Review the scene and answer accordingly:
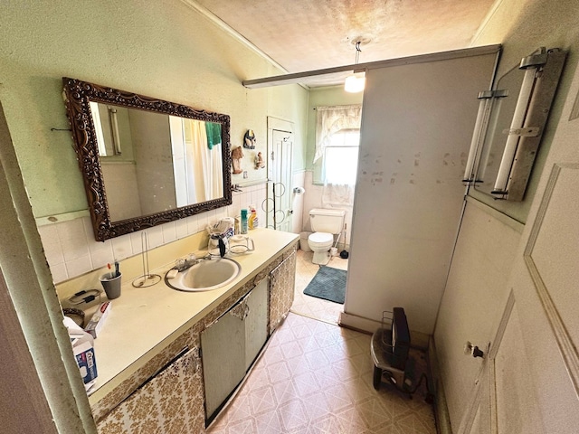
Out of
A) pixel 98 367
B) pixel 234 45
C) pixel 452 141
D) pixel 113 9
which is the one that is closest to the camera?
pixel 98 367

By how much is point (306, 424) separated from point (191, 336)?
888mm

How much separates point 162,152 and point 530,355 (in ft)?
5.49

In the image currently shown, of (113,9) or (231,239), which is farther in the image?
(231,239)

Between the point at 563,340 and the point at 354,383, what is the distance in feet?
4.95

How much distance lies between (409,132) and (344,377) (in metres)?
1.73

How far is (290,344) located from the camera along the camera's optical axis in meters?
1.84

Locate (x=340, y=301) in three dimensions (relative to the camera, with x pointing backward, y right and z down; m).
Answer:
(-2.39, 0.53, 0.88)

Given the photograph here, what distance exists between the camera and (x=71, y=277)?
3.40ft

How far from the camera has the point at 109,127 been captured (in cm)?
109

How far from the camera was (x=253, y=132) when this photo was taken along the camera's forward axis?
212cm

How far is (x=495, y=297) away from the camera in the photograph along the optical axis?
0.92 metres

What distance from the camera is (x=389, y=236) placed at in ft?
5.74

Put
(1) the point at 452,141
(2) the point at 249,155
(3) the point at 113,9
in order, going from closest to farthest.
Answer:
1. (3) the point at 113,9
2. (1) the point at 452,141
3. (2) the point at 249,155

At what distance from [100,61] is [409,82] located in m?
1.69

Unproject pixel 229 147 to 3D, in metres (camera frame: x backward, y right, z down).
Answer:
(-1.82, -0.48, -0.55)

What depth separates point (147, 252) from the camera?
1329mm

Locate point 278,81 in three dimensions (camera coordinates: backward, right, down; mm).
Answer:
(-1771, -87, -1043)

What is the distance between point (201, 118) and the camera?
1543 mm

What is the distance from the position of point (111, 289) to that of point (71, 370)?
2.88 ft

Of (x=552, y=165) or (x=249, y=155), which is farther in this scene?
(x=249, y=155)

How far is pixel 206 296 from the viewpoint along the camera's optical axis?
114 cm

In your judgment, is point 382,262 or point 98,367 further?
point 382,262
